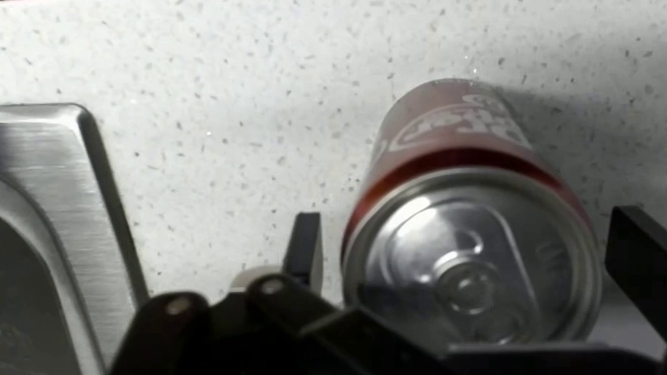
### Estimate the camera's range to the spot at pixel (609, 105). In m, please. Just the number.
0.194

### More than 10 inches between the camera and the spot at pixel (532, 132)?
no

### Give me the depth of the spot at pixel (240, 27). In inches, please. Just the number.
8.2

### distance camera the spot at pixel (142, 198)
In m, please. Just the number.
0.240

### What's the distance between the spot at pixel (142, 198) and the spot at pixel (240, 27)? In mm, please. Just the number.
89

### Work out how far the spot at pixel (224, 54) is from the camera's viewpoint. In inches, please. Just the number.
8.3

